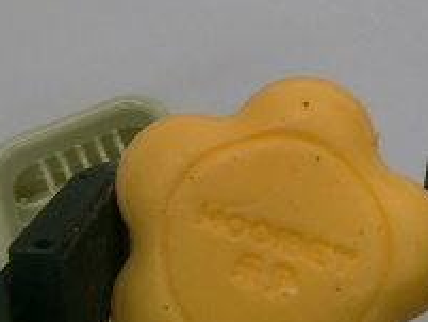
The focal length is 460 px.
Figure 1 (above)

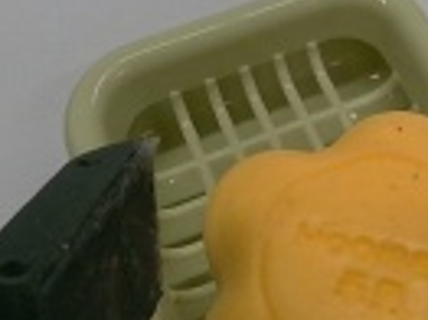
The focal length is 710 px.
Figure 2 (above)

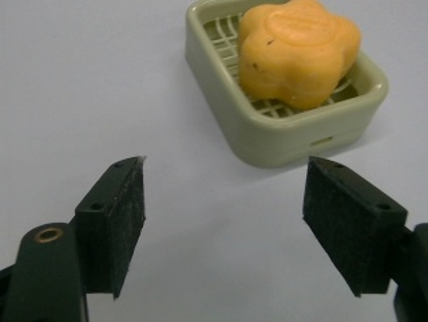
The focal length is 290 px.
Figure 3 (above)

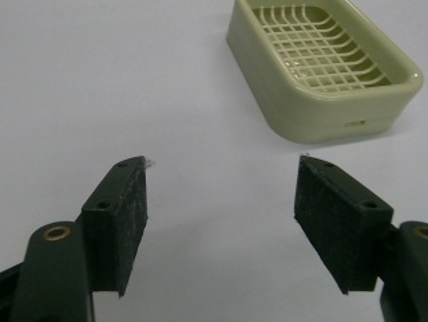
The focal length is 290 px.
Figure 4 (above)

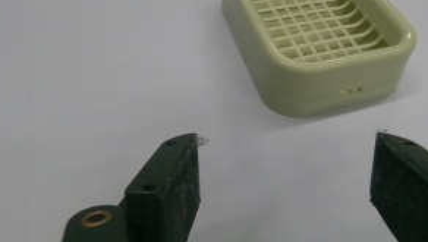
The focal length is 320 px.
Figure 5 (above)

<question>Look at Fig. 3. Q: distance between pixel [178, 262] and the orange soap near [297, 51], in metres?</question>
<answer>The vector from pixel [178, 262] to the orange soap near [297, 51] has a length of 0.113 m.</answer>
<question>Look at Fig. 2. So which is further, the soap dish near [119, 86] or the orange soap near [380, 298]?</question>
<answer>Out of the soap dish near [119, 86] and the orange soap near [380, 298], the one further from the camera is the soap dish.</answer>
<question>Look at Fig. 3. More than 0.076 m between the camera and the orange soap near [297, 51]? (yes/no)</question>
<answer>yes</answer>
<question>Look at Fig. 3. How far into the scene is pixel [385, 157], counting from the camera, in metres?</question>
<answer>Measured from the camera, pixel [385, 157] is 0.170 m away.</answer>
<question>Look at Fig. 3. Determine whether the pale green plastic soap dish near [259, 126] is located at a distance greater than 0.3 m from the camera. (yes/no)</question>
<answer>no</answer>
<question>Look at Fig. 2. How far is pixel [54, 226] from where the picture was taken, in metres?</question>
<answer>The depth of pixel [54, 226] is 0.077 m.</answer>
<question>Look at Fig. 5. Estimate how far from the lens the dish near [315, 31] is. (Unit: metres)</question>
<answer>The distance between the lens and the dish near [315, 31] is 0.188 m.</answer>
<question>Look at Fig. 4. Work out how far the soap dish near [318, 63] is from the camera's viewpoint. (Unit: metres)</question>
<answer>The distance between the lens and the soap dish near [318, 63] is 0.194 m.</answer>
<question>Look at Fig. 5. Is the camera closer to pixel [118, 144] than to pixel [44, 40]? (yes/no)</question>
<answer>yes</answer>
